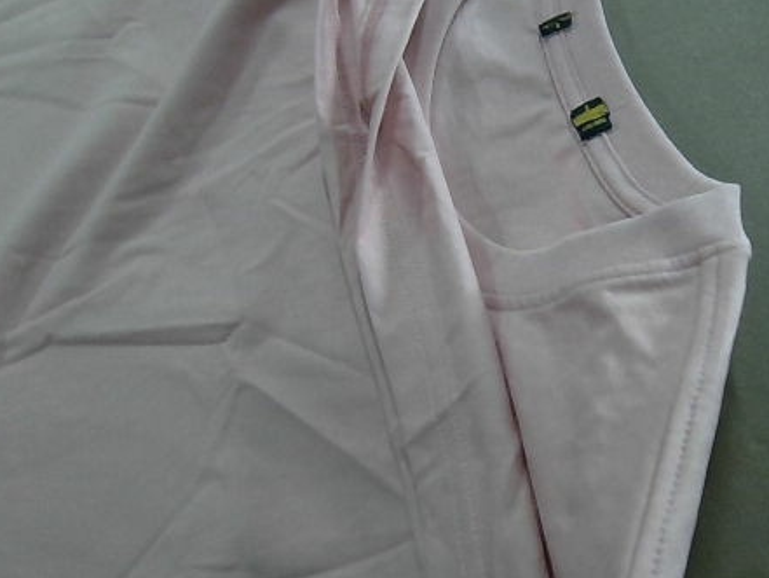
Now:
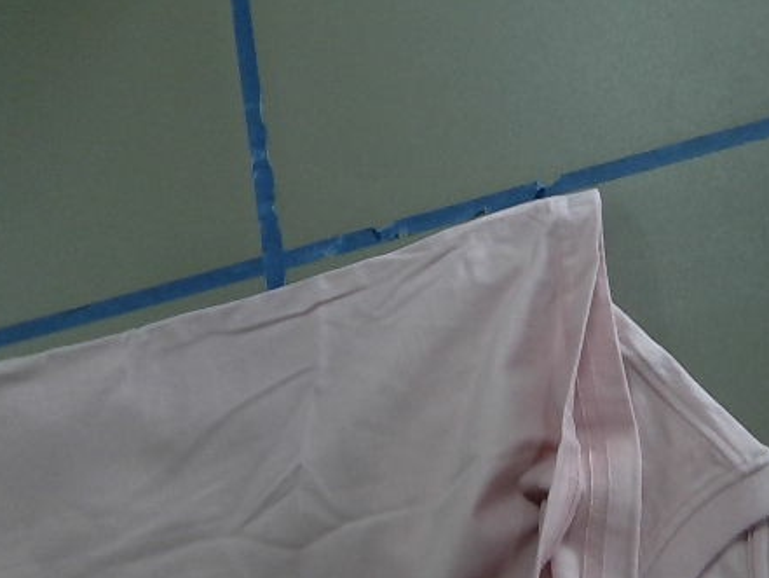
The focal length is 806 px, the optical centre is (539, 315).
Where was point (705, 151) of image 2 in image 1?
out of view
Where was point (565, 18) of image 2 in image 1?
out of view
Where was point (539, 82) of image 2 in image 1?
out of view
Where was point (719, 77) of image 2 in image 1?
out of view
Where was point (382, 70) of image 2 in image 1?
out of view
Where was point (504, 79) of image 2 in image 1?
out of view
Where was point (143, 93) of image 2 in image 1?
out of view
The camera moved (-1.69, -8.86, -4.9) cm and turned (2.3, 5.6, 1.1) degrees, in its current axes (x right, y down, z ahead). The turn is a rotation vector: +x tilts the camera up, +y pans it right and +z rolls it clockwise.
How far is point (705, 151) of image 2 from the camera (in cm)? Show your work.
In image 1: out of view, so can't triangulate
Depth by eye ≈ 36.9 cm
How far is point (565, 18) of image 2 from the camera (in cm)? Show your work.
In image 1: out of view, so can't triangulate
Depth by eye ≈ 40.9 cm
